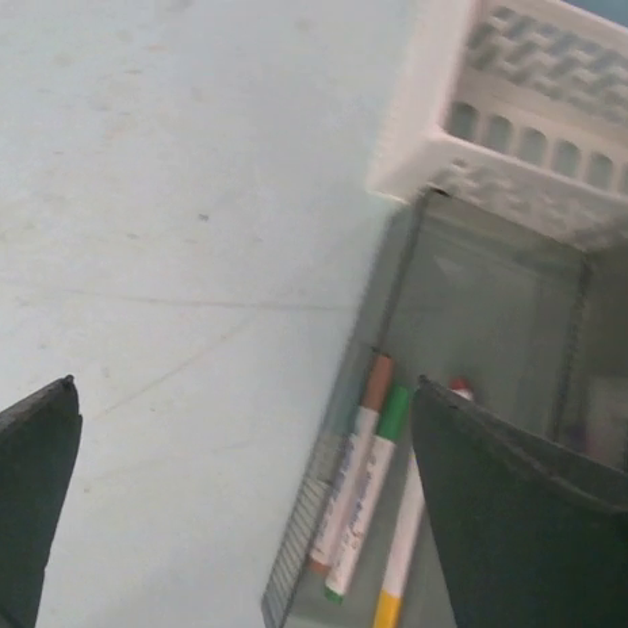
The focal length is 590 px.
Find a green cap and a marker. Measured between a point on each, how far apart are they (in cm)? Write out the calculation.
Green cap: pixel (395, 409), depth ≈ 32.2 cm
Marker: pixel (340, 506), depth ≈ 31.8 cm
Gap across the image ≈ 6.1 cm
Depth gap = 32.2 − 31.8 = 0.4 cm
Distance = √(gap across the image² + depth gap²) = √(6.1² + 0.4²) = 6.1 cm
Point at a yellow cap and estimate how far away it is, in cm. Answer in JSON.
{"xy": [383, 623], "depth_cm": 32.1}
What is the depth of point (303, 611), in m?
0.32
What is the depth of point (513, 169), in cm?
26.5
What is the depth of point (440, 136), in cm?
25.6
